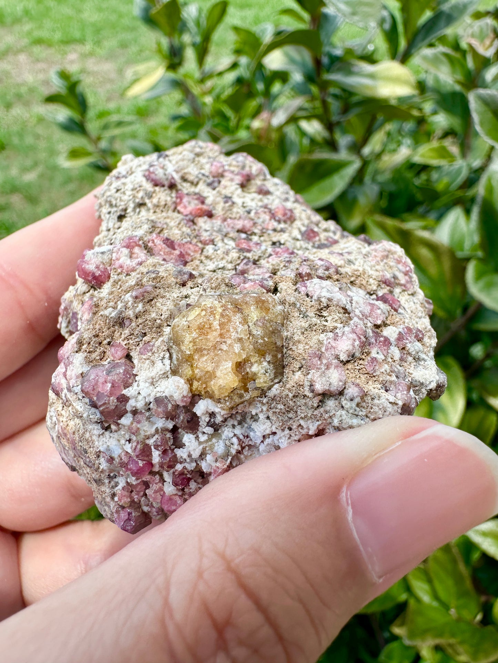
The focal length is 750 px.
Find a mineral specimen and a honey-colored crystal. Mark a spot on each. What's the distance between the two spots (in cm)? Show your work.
Mineral specimen: at (223, 330), depth ≈ 10.8 cm
Honey-colored crystal: at (230, 346), depth ≈ 10.7 cm
Difference in the image plane ≈ 0.3 cm
Depth difference = 10.8 − 10.7 = 0.1 cm
Straight-line distance = √(difference in the image plane² + depth difference²) = √(0.3² + 0.1²) = 0.3 cm
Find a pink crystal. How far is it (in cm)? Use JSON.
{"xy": [109, 388], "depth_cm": 10.6}
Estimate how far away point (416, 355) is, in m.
0.115
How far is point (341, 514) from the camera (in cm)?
10.7
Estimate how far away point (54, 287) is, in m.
0.154
